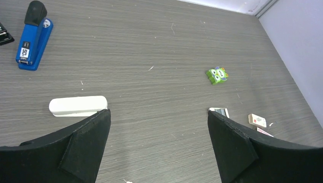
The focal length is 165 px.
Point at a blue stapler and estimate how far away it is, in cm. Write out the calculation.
Pixel: (33, 41)
Edge pixels: (22, 33), (48, 39)
Apparent span = √((48 - 22)² + (39 - 33)²) = 27 px
Actual span ≈ 5.6 cm
Distance from the camera = focal length × actual span / apparent span = 165 × 5.6 / 27 = 34.2 cm
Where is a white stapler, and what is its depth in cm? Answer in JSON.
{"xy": [77, 106], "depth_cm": 31.4}
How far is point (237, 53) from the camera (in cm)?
65.3
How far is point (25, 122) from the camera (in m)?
0.31
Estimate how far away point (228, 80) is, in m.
0.57
